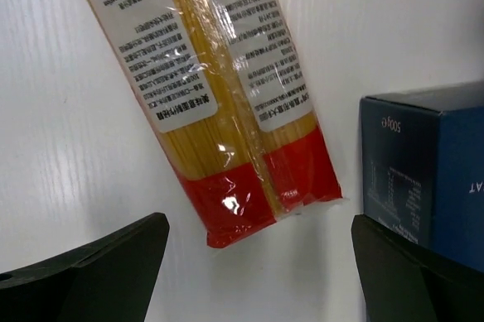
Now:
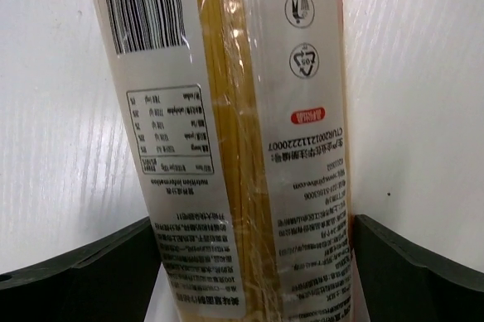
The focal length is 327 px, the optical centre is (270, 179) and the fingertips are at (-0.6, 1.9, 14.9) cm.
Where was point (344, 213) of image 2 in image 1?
[275, 4]
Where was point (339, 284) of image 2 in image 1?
[289, 70]
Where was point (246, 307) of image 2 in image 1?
[217, 103]
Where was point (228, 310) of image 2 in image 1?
[203, 110]
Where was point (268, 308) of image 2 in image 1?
[237, 102]
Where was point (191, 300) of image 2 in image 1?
[170, 114]
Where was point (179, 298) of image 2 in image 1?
[160, 117]
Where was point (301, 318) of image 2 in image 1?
[265, 106]
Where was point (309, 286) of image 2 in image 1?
[262, 73]
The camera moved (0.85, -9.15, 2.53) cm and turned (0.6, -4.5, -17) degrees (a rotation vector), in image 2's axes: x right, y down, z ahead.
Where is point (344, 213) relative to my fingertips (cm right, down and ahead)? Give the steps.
In image 1: (275, 4)
Lens distortion: small
With the camera's turn undone = (275, 4) rotated by (-0.6, 4.5, 17) degrees = (351, 19)
Disparity in y = 19 − 213 = -194 px
Pixels from centre = 19 − 179 = -160 px
Depth = (focal length × move down − pixels from centre × move ahead) ÷ disparity = (327 × (-9.15) − (-160) × 2.53) ÷ (-194) = (-2992.05 − (-404.8)) ÷ (-194) = -2587.25 ÷ (-194) = 13.3 cm
Right of the camera = (x − centre x) × depth ÷ focal length = (344 − 270) × 13.3 ÷ 327 = 3.0 cm
Down from the camera = (y − centre y) × depth ÷ focal length = (213 − 179) × 13.3 ÷ 327 = 1.4 cm
From the fingertips = (right, down, depth) − fingertips = (3.0, 1.4, 13.3) − (-0.6, 1.9, 14.9) = (3.6, -0.5, -1.6) cm
Would the fingertips close on that exact spot? maybe
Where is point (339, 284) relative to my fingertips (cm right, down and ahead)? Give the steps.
In image 1: (289, 70)
Lens distortion: small
With the camera's turn undone = (289, 70) rotated by (-0.6, 4.5, 17) degrees = (345, 87)
Disparity in y = 87 − 284 = -197 px
Pixels from centre = 87 − 179 = -92 px
Depth = (focal length × move down − pixels from centre × move ahead) ÷ disparity = (327 × (-9.15) − (-92) × 2.53) ÷ (-197) = (-2992.05 − (-232.76)) ÷ (-197) = -2759.29 ÷ (-197) = 14.0 cm
Right of the camera = (x − centre x) × depth ÷ focal length = (339 − 270) × 14.0 ÷ 327 = 3.0 cm
Down from the camera = (y − centre y) × depth ÷ focal length = (284 − 179) × 14.0 ÷ 327 = 4.5 cm
From the fingertips = (right, down, depth) − fingertips = (3.0, 4.5, 14.0) − (-0.6, 1.9, 14.9) = (3.6, 2.6, -0.9) cm
Would the fingertips close on that exact spot? maybe
